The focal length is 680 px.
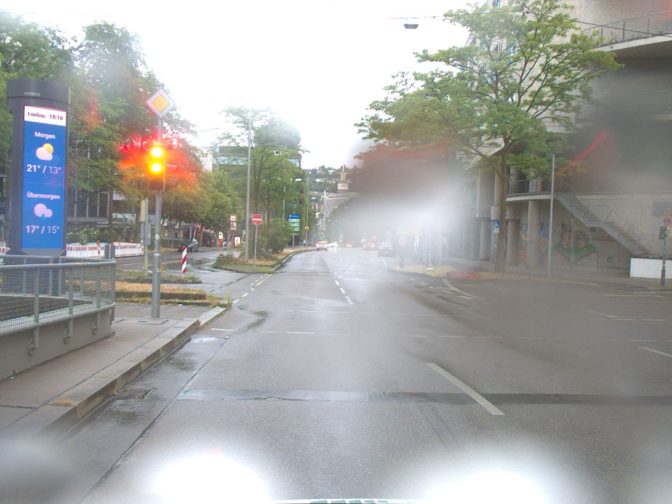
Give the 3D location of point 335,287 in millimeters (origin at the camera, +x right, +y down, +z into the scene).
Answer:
(-31, 1309, 26549)

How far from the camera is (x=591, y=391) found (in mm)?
7672

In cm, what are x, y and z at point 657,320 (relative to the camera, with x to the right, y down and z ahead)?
(762, 155, 1617)

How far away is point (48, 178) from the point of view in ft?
54.2

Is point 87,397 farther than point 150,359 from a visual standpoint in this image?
No

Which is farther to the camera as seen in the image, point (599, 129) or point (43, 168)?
point (599, 129)

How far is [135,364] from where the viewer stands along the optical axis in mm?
7955

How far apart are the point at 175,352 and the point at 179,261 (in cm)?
1775

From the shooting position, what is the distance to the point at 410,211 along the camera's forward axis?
41.9 metres

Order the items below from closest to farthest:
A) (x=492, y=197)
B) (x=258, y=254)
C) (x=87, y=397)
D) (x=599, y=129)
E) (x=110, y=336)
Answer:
(x=87, y=397), (x=110, y=336), (x=599, y=129), (x=258, y=254), (x=492, y=197)

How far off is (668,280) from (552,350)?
90.1 feet

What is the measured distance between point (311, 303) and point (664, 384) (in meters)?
11.6

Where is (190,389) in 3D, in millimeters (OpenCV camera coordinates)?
(-1609, 1447, 7457)

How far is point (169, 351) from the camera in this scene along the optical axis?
9.68 metres

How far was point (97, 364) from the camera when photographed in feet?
25.8

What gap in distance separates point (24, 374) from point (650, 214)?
1561 inches

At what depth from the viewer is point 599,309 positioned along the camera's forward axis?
19.1 metres

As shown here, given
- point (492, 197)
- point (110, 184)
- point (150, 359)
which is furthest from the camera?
point (492, 197)

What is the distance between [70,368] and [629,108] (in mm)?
41674

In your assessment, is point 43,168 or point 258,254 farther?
point 258,254

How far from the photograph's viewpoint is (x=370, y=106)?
4539 cm

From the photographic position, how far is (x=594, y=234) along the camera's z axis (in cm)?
4292

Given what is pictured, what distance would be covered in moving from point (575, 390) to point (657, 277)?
32.5 m
